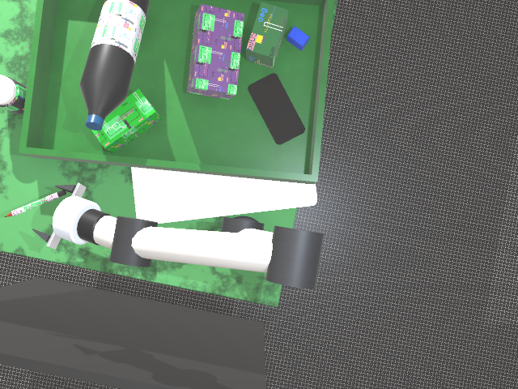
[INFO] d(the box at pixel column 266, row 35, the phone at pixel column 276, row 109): 15.3 centimetres
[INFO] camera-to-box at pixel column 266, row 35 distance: 107.6 centimetres
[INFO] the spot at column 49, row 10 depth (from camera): 111.8 centimetres
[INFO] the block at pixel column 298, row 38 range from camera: 112.0 centimetres
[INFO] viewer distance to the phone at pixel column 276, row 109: 113.8 centimetres
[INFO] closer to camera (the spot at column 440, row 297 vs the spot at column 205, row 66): The spot at column 205, row 66
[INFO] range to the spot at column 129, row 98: 107.4 centimetres
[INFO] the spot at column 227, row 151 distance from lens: 114.2 centimetres
